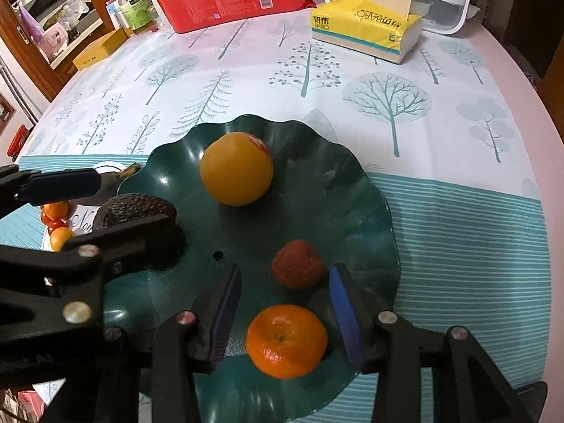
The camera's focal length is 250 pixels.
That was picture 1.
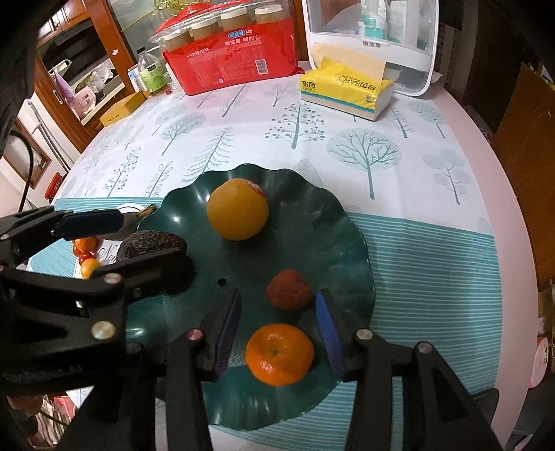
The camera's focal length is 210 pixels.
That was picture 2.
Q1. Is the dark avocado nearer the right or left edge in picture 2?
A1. left

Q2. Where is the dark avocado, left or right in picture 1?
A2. left

